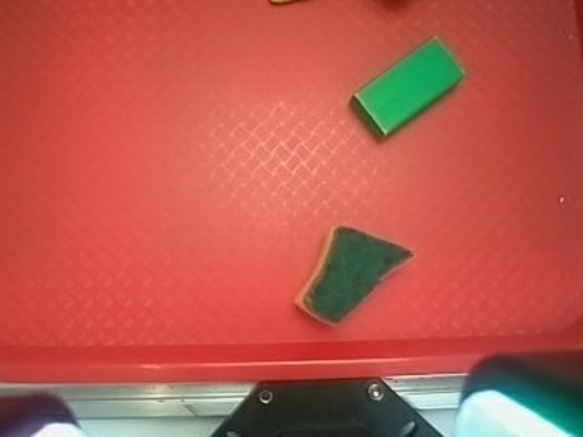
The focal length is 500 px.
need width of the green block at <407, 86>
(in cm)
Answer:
3.0 centimetres
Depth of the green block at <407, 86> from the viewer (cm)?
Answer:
28.4 centimetres
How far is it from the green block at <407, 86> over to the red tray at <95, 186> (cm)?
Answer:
19.1 centimetres
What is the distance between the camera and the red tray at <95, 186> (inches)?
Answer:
11.5 inches
